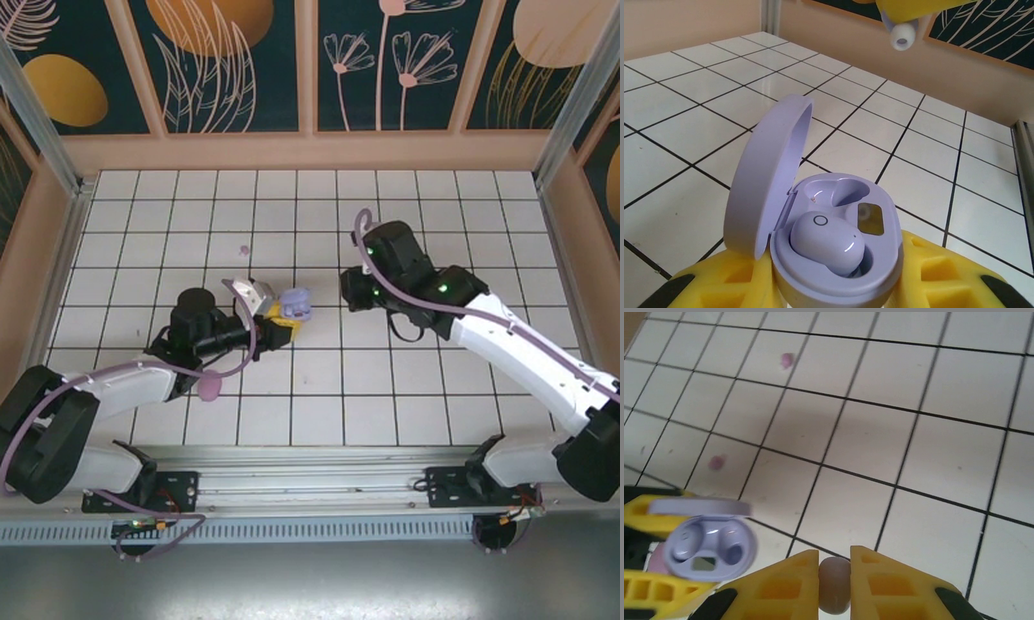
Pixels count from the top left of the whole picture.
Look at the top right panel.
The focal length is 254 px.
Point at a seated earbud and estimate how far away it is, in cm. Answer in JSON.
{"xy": [829, 247], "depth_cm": 6.6}
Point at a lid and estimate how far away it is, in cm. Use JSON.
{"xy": [762, 167], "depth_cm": 5.6}
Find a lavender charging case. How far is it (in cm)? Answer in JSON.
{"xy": [765, 192], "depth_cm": 5.5}
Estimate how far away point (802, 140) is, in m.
0.104
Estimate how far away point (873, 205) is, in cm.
9.0
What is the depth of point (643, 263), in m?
0.213
